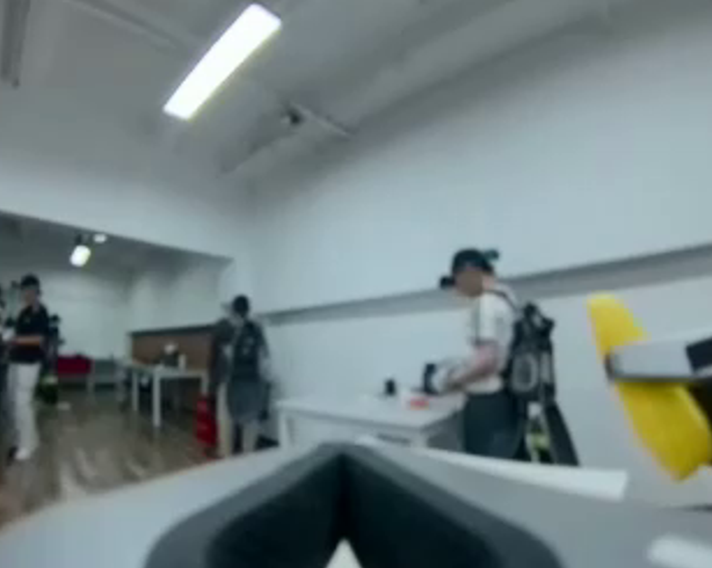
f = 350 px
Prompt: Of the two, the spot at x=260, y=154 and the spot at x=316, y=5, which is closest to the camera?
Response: The spot at x=316, y=5.

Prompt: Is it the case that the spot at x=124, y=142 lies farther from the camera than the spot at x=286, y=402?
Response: Yep.

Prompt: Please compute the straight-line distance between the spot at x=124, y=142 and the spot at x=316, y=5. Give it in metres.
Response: Approx. 2.4 m.

